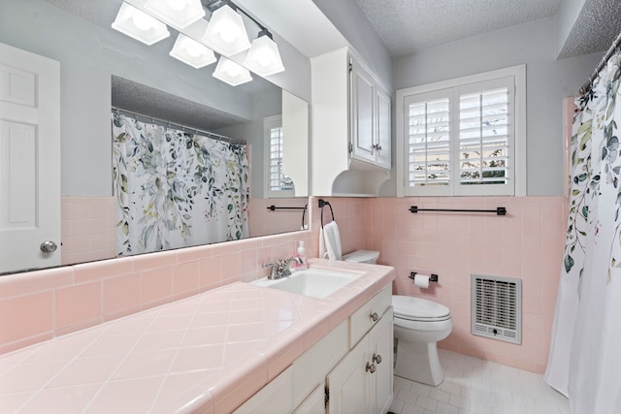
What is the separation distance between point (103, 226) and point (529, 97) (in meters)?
2.60

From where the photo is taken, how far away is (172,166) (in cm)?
107

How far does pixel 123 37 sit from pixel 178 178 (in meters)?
0.48

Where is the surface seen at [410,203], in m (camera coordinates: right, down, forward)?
(0.86, -0.03, 2.43)

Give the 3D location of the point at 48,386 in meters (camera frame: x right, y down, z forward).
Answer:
(-0.48, 0.33, 0.52)

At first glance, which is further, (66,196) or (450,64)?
(450,64)

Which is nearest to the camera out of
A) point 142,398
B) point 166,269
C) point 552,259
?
point 142,398

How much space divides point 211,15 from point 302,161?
0.85 m

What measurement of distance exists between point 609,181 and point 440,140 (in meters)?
1.16

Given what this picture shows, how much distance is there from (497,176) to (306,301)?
6.15 ft

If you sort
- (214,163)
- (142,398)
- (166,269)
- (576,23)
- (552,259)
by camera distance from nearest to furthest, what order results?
(142,398) → (166,269) → (214,163) → (576,23) → (552,259)

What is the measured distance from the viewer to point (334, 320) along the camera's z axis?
0.91 metres

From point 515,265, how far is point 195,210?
221 centimetres

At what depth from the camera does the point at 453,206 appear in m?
2.26

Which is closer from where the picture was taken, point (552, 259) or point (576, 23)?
point (576, 23)

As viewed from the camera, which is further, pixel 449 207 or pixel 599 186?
pixel 449 207

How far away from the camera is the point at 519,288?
205 cm

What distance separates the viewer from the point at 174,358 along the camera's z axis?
0.62 metres

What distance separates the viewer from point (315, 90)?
5.93 feet

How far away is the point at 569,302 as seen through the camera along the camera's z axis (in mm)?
1742

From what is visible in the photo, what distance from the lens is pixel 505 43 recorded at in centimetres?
210

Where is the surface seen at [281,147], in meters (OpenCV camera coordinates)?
(-0.16, -0.33, 1.59)

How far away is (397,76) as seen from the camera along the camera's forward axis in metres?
2.49
